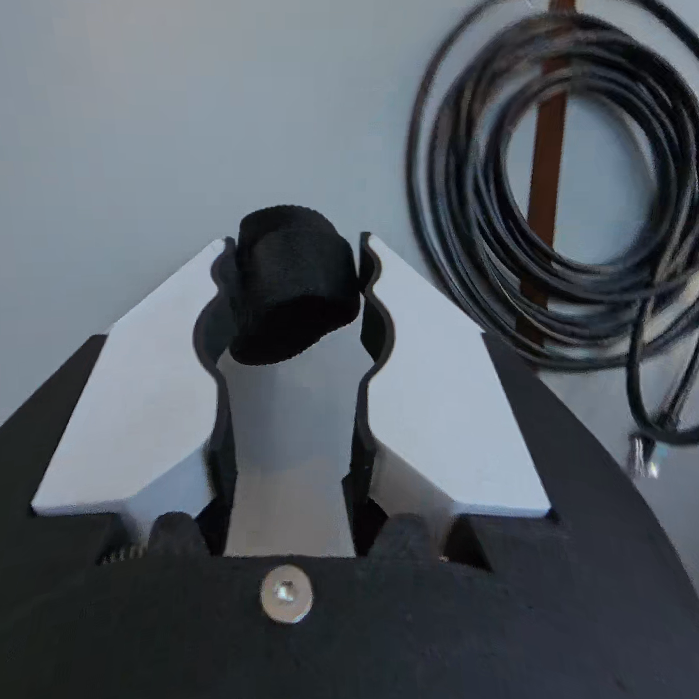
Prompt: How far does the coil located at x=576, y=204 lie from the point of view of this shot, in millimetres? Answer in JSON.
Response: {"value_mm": 279}

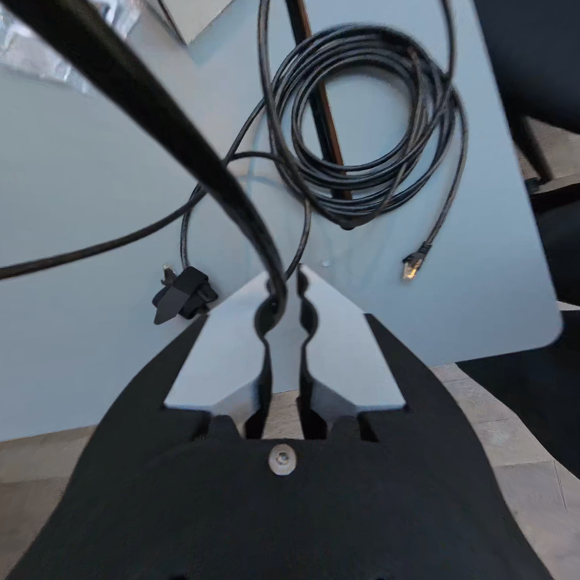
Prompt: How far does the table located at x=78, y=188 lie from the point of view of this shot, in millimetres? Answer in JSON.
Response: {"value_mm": 295}

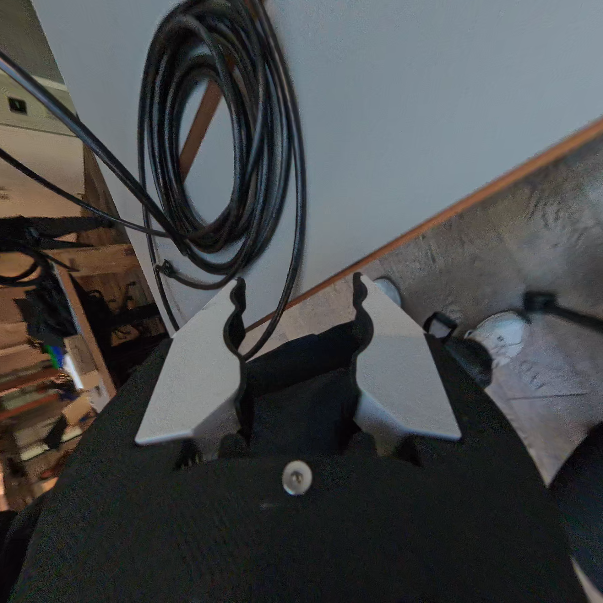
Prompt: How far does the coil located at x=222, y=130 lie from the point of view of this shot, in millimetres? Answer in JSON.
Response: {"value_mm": 196}

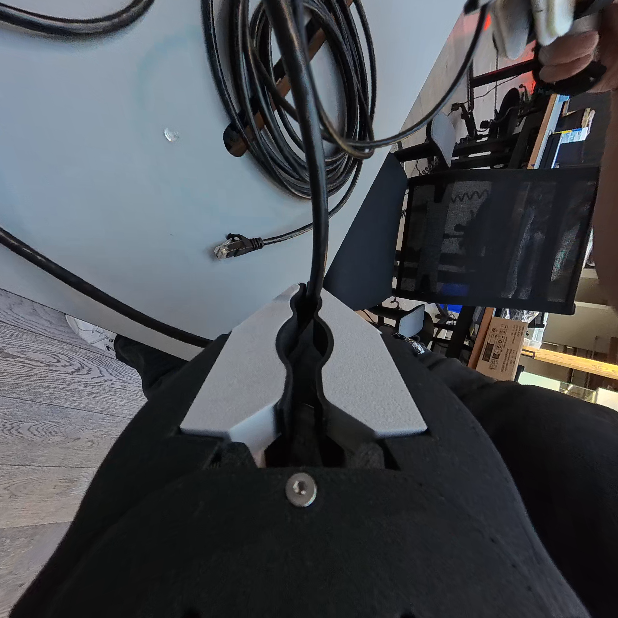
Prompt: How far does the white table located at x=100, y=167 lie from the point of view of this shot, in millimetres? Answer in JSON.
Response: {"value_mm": 144}

